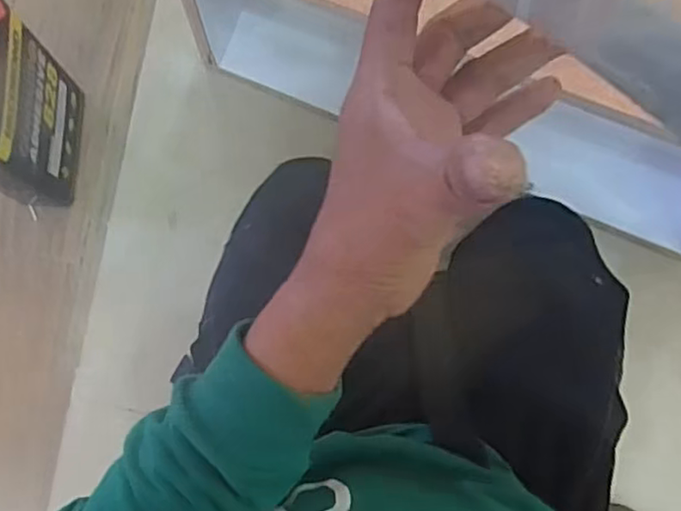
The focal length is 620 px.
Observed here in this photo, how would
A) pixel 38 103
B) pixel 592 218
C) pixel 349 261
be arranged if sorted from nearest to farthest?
pixel 349 261
pixel 38 103
pixel 592 218

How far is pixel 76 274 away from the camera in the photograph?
78.7cm

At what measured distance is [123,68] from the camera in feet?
2.730

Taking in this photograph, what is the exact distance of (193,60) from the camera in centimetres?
82.4

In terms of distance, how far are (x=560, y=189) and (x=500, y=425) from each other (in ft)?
1.455

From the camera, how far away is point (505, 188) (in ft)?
0.605

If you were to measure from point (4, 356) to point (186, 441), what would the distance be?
0.613 metres

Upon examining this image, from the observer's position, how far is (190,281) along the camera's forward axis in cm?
79.6

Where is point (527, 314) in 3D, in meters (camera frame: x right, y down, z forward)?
(0.153, 0.054, 0.556)

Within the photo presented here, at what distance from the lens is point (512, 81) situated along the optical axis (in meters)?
0.295

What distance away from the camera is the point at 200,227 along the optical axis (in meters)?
0.802

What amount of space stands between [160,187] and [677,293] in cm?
64.8

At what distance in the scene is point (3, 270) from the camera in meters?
0.786

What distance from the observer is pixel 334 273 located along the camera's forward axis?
253mm

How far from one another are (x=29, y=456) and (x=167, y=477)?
0.579 meters

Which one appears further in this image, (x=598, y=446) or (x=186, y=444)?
(x=598, y=446)

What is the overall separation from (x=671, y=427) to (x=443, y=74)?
2.308 feet

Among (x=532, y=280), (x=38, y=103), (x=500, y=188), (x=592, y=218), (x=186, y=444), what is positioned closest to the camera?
(x=500, y=188)

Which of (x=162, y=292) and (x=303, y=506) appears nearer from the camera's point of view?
(x=303, y=506)

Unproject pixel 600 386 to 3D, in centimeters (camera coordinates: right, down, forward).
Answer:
(21.3, 11.4, 55.6)

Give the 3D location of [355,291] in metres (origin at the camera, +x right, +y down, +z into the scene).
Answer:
(0.004, 0.015, 0.252)

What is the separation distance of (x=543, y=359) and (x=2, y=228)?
0.691m

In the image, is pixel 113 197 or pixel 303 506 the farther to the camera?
pixel 113 197
